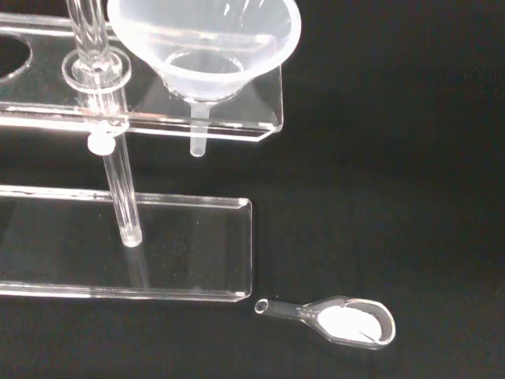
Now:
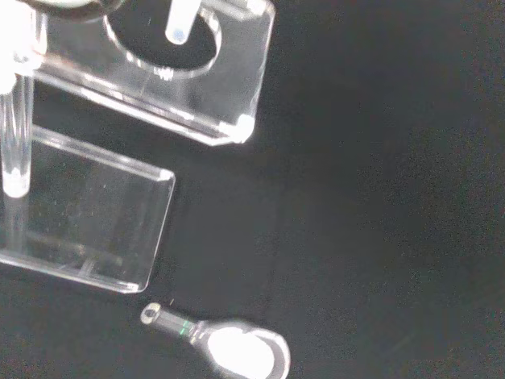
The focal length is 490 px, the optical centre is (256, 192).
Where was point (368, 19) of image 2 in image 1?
[380, 26]
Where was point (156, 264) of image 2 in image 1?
[255, 273]
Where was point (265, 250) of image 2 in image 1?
[343, 240]
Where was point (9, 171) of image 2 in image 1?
[123, 225]
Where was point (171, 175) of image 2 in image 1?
[248, 201]
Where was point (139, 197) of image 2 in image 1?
[226, 224]
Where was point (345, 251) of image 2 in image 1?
[417, 223]
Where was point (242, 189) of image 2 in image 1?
[308, 196]
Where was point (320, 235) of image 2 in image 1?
[389, 216]
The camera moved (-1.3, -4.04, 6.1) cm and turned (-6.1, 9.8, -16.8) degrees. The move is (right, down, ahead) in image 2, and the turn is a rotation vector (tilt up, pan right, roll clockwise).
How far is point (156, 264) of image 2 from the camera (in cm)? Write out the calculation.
Match in image 1: (255, 273)
Lens distortion: small
With the camera's turn undone = (255, 273) rotated by (6.1, -9.8, 16.8) degrees = (156, 206)
Parallax in y = 206 - 264 = -58 px
Pixels from centre = 206 - 192 = 14 px
Depth = (focal length * move down - pixels from centre * move ahead) / parallax = (490 * (-4.04) - 14 * 6.1) / (-58) = (-1979.6 - 85.4) / (-58) = -2065 / (-58) = 35.6 cm
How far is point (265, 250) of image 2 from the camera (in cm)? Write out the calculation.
Match in image 1: (343, 240)
Lens distortion: small
With the camera's turn undone = (343, 240) rotated by (6.1, -9.8, 16.8) degrees = (249, 199)
Parallax in y = 199 - 250 = -51 px
Pixels from centre = 199 - 192 = 7 px
Depth = (focal length * move down - pixels from centre * move ahead) / parallax = (490 * (-4.04) - 7 * 6.1) / (-51) = (-1979.6 - 42.7) / (-51) = -2022.3 / (-51) = 39.7 cm
